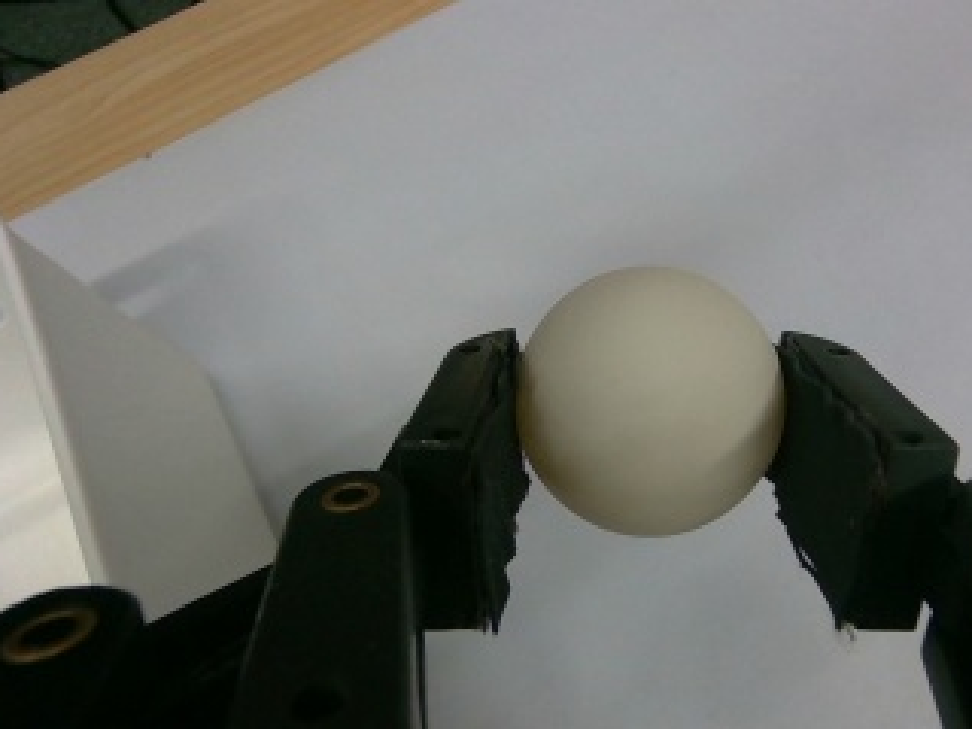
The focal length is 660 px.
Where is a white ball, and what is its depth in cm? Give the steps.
Location: (651, 381)
Endpoints: (517, 400), (782, 400)
Apparent span = 782 - 517 = 265 px
Actual span ~ 3.8 cm
Depth = focal length * actual span / apparent span = 660 * 3.8 / 265 = 9.5 cm
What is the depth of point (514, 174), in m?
0.255
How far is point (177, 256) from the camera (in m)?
0.249
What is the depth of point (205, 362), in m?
0.232
